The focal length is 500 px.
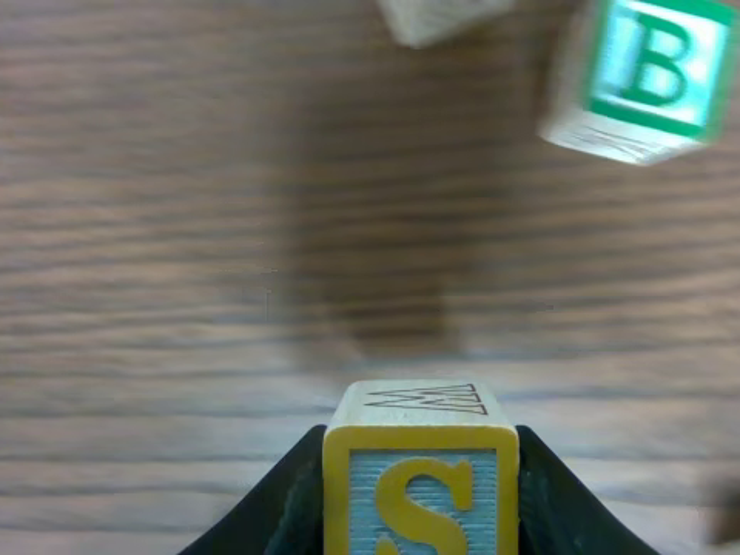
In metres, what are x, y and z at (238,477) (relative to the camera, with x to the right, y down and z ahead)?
(-0.037, 0.056, 0.144)

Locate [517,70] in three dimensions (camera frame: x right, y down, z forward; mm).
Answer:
(40, -57, 133)

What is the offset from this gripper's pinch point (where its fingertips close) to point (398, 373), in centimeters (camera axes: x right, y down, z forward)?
(0.1, -0.7, 4.5)

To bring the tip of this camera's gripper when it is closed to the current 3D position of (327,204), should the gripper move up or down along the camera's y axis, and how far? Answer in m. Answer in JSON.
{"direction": "up", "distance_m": 0.054}

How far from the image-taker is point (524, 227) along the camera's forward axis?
135 millimetres

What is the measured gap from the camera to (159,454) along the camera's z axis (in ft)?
0.48

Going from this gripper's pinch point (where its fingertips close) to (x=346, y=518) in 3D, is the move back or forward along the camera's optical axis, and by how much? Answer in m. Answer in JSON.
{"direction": "back", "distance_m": 0.020}

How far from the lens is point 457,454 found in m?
0.07

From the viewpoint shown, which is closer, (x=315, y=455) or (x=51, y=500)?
(x=315, y=455)

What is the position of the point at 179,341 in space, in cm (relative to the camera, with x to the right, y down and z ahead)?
(-5.2, 1.8, 14.3)

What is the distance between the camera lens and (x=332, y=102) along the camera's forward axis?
0.450 feet

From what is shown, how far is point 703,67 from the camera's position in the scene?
3.99 inches

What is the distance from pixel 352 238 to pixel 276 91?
0.146ft

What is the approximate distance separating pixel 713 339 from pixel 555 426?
5.1 centimetres

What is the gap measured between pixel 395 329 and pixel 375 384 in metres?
0.04

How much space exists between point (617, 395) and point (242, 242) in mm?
113

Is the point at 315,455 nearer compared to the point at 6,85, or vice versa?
the point at 315,455

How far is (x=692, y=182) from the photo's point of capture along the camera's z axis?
0.13 m

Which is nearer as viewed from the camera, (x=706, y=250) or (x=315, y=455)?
(x=315, y=455)

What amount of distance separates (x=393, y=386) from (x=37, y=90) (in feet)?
0.41

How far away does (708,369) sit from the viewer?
0.13 m

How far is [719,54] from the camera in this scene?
0.10 meters

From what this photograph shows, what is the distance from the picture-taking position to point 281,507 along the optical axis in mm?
65

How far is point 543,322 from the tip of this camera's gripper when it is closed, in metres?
0.06

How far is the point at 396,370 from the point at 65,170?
0.11m
